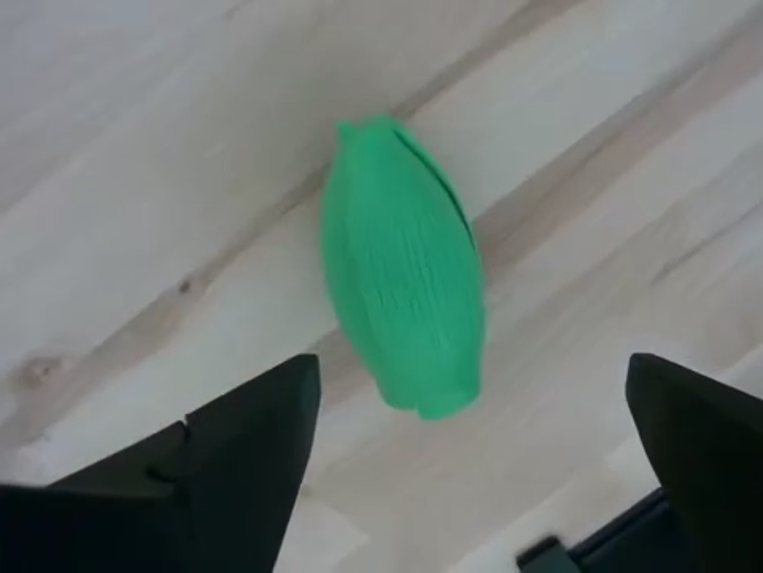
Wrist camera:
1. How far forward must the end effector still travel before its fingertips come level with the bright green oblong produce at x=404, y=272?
0.035m ahead.
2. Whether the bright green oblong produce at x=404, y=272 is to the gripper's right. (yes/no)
No.
